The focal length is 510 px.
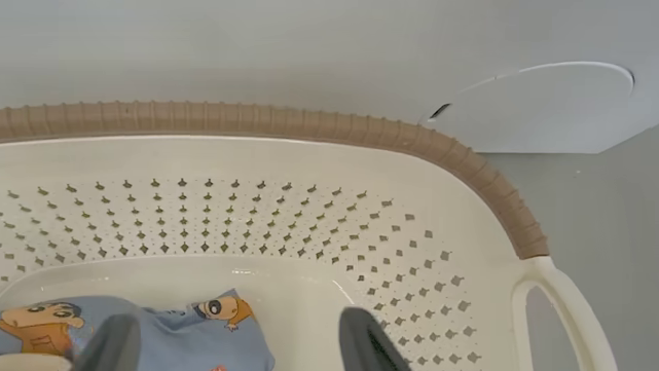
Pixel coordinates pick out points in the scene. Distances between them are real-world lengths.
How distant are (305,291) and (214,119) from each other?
0.154m

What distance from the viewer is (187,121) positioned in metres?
0.190

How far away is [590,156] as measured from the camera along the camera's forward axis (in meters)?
0.397

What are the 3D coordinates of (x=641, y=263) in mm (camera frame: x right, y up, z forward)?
(216, -56, 382)

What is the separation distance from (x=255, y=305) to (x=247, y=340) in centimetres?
5.4

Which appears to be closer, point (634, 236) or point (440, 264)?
point (440, 264)

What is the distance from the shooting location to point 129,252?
27.5cm

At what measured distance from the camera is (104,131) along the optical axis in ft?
0.605

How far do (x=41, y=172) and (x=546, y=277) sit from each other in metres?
0.199

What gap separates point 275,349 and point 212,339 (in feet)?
0.221

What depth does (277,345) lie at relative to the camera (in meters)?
0.300

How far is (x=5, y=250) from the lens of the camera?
0.231 meters

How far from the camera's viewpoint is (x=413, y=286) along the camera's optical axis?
0.843ft

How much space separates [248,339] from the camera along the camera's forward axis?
24.9 centimetres

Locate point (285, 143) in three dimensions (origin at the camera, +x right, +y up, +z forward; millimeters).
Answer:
(-18, 16, 209)

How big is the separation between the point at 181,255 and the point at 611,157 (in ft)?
1.033

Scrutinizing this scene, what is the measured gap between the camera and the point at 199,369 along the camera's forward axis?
9.04 inches

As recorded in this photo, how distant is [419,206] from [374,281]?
0.066 m

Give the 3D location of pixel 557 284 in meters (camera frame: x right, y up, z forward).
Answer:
(0.080, -0.036, 0.189)

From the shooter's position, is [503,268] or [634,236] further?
[634,236]
